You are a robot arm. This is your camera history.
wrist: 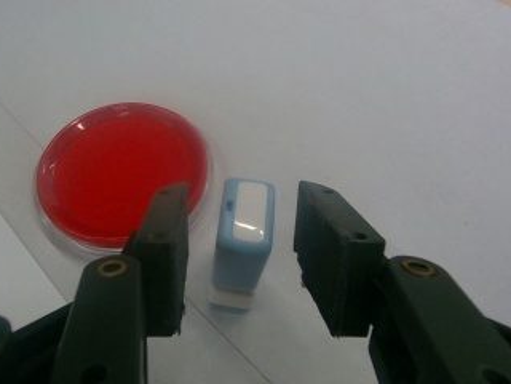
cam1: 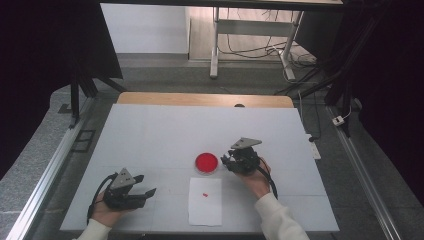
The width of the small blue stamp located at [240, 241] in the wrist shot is 1.4 cm.
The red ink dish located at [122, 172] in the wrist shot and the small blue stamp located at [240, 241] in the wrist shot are 8.4 cm apart.
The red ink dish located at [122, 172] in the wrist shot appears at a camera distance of 15.5 cm.
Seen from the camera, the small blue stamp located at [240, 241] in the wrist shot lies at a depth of 8.9 cm.
